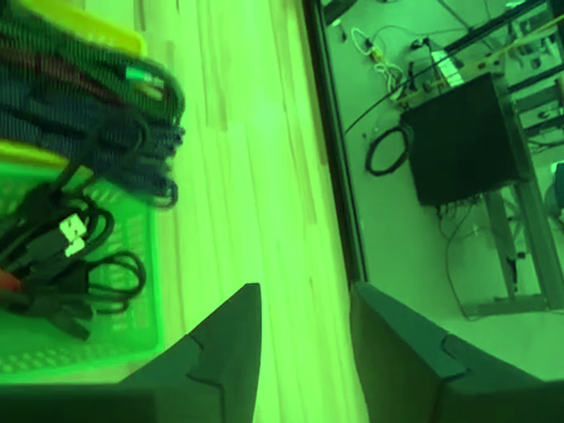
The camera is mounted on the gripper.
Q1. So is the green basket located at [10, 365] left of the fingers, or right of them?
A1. Left

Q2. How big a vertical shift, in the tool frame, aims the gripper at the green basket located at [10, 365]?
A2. Down 8.7 cm

